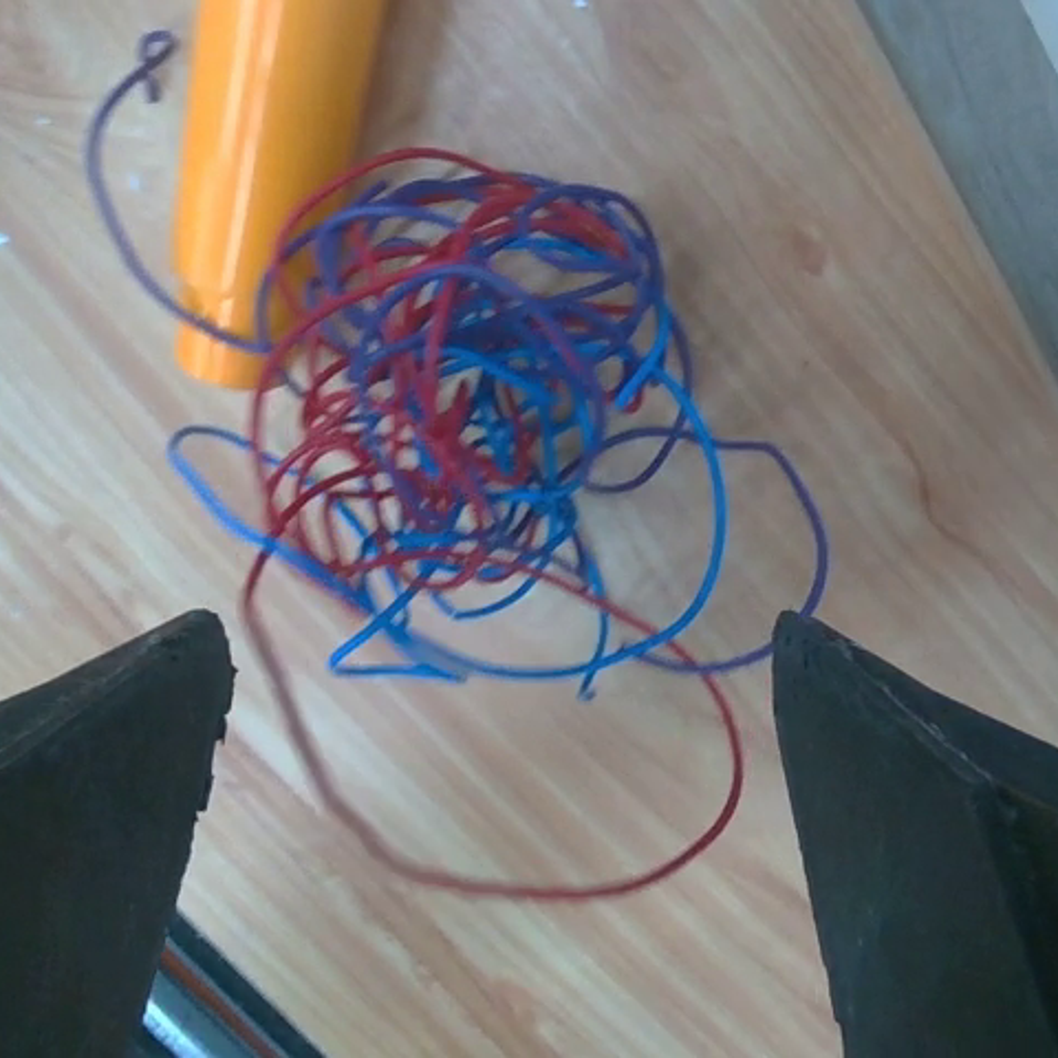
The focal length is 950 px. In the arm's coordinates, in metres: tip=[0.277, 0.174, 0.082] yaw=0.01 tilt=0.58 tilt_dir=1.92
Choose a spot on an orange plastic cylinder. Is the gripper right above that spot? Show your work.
Orange plastic cylinder: pixel (278, 49)
Where the gripper would land: (565, 510)
Gap right in the image ~ -0.045 m
Gap up in the image ~ 0.090 m
Image right, in the arm's axes = (cos(yaw), sin(yaw)) = (cos(0.01), sin(0.01)) = (1.000, 0.010)
Image up, in the arm's axes = (-sin(yaw), cos(yaw)) = (-0.010, 1.000)
Move = gap right * image right + gap up * image up = -0.045 * (1.000, 0.010) + 0.090 * (-0.010, 1.000) = (-0.046, 0.090) m
Target = tip + move = (0.277, 0.174) + (-0.046, 0.090) = (0.231, 0.264) m
Distance to move = sqrt((-0.046)**2 + 0.090**2) = 0.101 m
Lined up (within 0.02 m)? 0.101 >= 0.02, so no
